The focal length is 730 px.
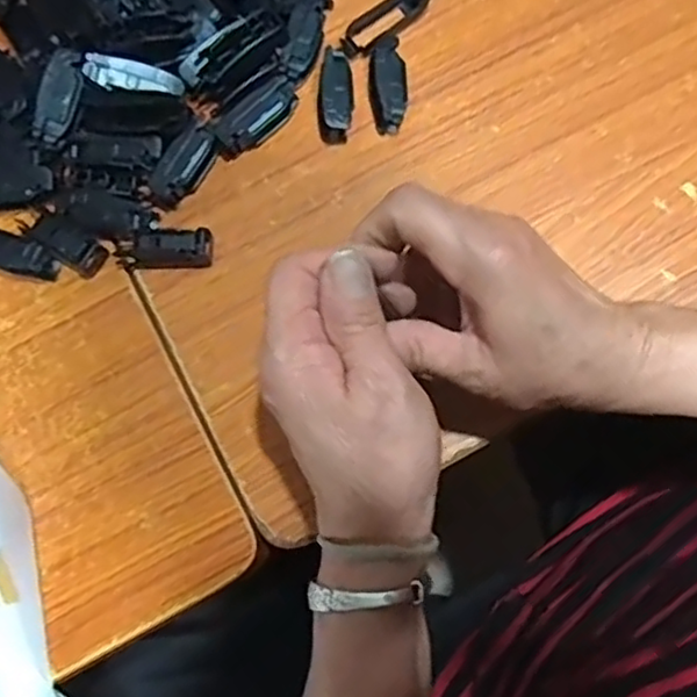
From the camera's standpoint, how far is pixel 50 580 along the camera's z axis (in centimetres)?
37.4

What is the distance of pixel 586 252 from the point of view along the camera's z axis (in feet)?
1.22

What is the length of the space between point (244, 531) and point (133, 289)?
5.47 inches

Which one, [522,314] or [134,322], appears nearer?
[522,314]

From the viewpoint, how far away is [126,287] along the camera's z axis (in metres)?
0.40

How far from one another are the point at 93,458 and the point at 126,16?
0.744 feet

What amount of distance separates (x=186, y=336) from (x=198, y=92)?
0.13 meters

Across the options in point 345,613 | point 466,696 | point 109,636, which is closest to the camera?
point 345,613

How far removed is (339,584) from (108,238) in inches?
8.93

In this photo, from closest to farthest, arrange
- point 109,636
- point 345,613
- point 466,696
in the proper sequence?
point 345,613, point 109,636, point 466,696

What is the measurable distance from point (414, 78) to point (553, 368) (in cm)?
20.3

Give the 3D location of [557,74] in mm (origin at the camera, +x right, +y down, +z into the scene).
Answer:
(115, -151, 398)

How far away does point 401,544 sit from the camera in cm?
28.2

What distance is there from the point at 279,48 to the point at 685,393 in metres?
0.27

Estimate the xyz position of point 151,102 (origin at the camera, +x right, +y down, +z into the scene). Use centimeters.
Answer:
(-9.9, -12.5, 39.3)

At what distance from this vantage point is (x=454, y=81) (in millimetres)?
407

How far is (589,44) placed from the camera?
15.69 inches

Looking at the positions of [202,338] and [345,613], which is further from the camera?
[202,338]

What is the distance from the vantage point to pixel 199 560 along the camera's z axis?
1.205ft

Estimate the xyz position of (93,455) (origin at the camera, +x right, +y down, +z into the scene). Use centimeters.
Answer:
(-12.7, 5.5, 38.7)

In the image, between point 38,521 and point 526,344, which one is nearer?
point 526,344

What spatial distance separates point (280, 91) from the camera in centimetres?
39.9

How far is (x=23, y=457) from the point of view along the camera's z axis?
15.30 inches
